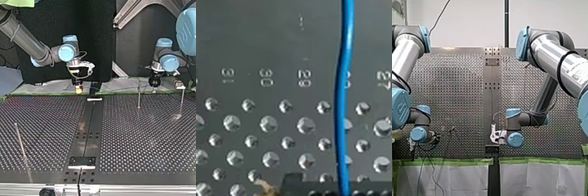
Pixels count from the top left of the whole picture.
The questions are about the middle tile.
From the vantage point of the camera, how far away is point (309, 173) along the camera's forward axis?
0.262 meters

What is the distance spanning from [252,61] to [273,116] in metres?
0.030

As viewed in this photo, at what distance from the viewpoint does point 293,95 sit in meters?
0.253

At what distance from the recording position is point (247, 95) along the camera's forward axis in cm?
25.9

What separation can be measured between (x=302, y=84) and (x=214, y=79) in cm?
4.6

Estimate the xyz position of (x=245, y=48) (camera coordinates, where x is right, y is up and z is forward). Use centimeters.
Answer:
(-2.4, 2.4, 25.2)

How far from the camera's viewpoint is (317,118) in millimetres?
253

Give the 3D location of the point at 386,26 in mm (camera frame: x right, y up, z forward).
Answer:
(44, 34, 233)

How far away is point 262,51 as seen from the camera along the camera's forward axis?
25.1 cm

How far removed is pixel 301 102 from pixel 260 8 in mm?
49

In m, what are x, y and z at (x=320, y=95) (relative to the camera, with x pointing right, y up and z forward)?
(0.014, 0.001, 0.250)

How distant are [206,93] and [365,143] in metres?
0.086

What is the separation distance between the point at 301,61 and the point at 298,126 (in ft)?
0.112

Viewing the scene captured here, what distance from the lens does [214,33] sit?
25.4cm

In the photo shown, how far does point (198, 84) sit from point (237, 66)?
0.078ft

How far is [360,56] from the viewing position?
0.239 m

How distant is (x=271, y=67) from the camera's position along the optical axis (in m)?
0.252

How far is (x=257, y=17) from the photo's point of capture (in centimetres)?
24.7
